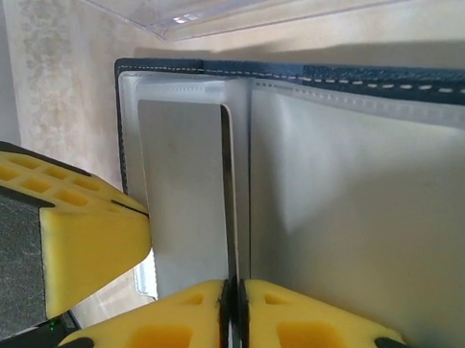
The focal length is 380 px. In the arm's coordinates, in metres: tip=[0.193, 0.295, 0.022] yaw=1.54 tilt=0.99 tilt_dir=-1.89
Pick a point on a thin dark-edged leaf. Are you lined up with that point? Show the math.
Thin dark-edged leaf: pixel (226, 189)
Going straight down, the gripper lands at: (236, 298)
Error right in the picture ~ -0.008 m
Error up in the picture ~ 0.027 m
Picture right, in the arm's axes = (cos(yaw), sin(yaw)) = (cos(1.54), sin(1.54)) = (0.031, 1.000)
Picture up, in the arm's axes = (-sin(yaw), cos(yaw)) = (-1.000, 0.031)
Move = error right * picture right + error up * picture up = -0.008 * (0.031, 1.000) + 0.027 * (-1.000, 0.031) = (-0.027, -0.007) m
Target = tip + move = (0.193, 0.295) + (-0.027, -0.007) = (0.166, 0.288) m
Length of the move = sqrt((-0.027)**2 + (-0.007)**2) = 0.028 m
Lined up (within 0.02 m)? 0.028 >= 0.02, so no
